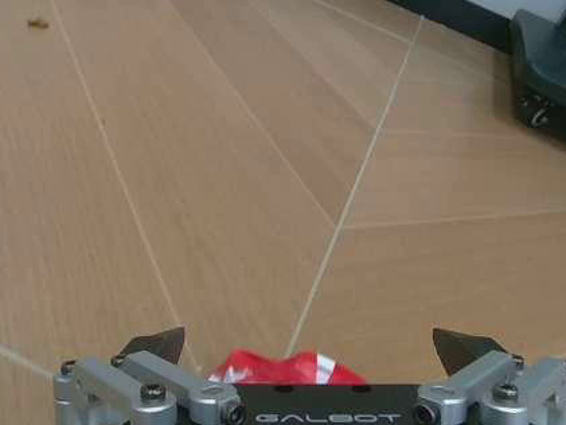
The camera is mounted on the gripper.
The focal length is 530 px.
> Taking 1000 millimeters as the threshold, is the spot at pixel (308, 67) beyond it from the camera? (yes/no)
No
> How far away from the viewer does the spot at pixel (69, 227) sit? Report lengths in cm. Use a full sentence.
The estimated depth of the spot at pixel (69, 227) from the camera is 30.3 centimeters.
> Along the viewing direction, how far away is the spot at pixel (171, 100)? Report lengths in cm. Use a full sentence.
The spot at pixel (171, 100) has a depth from the camera of 46.0 centimeters.
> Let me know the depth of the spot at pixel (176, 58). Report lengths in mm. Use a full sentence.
The estimated depth of the spot at pixel (176, 58) from the camera is 529 millimeters.
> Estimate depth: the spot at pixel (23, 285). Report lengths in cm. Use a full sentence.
The spot at pixel (23, 285) sits 26.4 centimeters from the camera.
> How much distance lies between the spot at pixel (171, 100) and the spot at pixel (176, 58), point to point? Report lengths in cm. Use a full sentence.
Measured in 3D, the distance from the spot at pixel (171, 100) to the spot at pixel (176, 58) is 9.0 centimeters.
